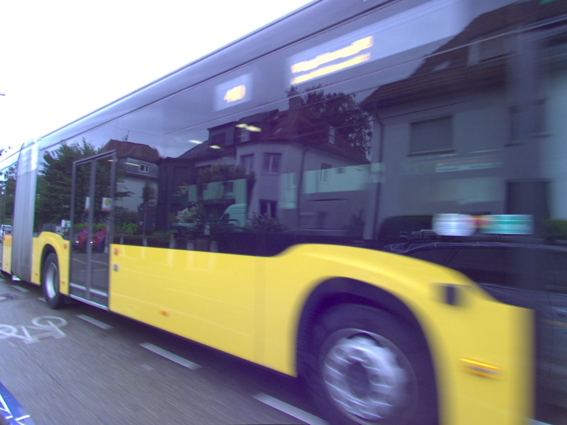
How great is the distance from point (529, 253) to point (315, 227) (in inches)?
48.1

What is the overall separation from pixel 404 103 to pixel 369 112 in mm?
254

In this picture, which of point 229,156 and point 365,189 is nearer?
point 365,189

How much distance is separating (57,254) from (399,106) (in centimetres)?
566

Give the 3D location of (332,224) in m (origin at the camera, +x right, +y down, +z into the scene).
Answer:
(0.32, 0.07, 2.35)

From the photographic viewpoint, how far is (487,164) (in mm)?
2167

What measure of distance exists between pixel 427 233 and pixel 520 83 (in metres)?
0.84

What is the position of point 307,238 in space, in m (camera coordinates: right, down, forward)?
(0.35, 0.38, 5.24)

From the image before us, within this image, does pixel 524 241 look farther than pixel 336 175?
No

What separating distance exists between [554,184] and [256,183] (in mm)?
4331

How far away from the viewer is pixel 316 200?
245 cm

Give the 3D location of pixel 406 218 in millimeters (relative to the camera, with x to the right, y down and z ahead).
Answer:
(704, 34, 2045)

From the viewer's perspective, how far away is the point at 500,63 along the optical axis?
71.3 inches

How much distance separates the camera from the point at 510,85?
70.7 inches

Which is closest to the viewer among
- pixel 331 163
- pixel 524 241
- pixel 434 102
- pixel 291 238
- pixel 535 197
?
pixel 524 241

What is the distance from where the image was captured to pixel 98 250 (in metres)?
4.59

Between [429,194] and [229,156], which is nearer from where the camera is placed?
[429,194]

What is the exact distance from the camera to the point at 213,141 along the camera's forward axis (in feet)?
15.1

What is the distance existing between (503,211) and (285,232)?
1429 mm

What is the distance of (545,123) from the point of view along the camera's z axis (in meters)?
3.14

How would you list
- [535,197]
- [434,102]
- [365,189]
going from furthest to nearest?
[535,197] → [365,189] → [434,102]

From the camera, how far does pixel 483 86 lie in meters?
1.81

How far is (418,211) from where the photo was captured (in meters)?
1.99
